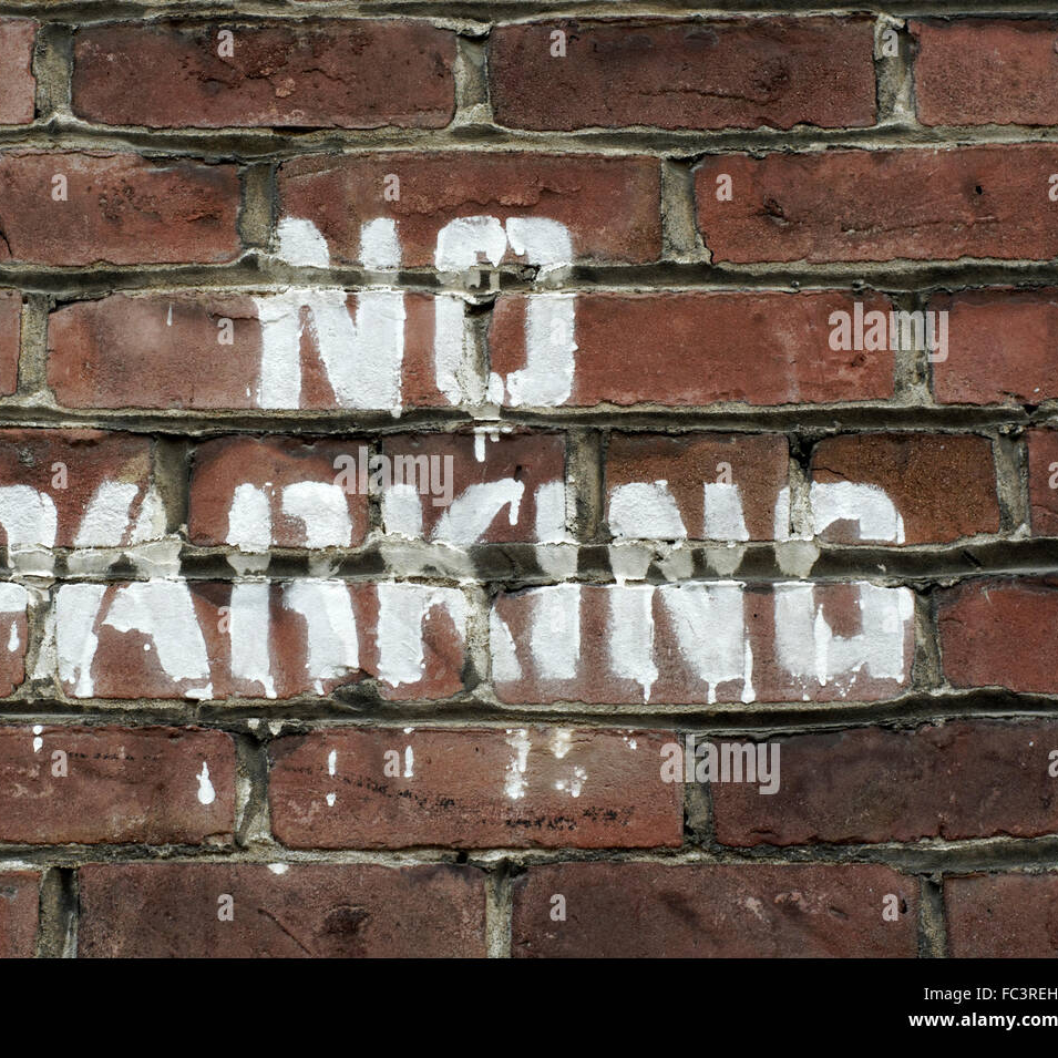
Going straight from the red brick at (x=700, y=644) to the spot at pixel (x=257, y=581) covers 218 mm.
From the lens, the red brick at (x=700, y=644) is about 708 mm away.
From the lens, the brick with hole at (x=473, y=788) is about 708 mm away.
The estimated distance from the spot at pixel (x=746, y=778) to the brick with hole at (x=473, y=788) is 133 mm.
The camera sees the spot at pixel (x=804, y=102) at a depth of 726 mm.
